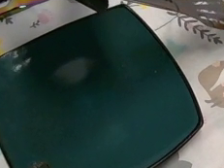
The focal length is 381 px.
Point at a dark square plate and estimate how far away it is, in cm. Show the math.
Pixel: (85, 94)
Edge pixels: (1, 151), (176, 63)
Size in pixels = √((176 − 1)² + (151 − 63)²) = 196 px
Actual size ≈ 18.9 cm
Depth = focal length × actual size ÷ size in pixels = 381 × 18.9 ÷ 196 = 36.7 cm
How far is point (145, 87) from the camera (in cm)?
37.5
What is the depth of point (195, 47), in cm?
41.2
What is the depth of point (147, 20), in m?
0.429
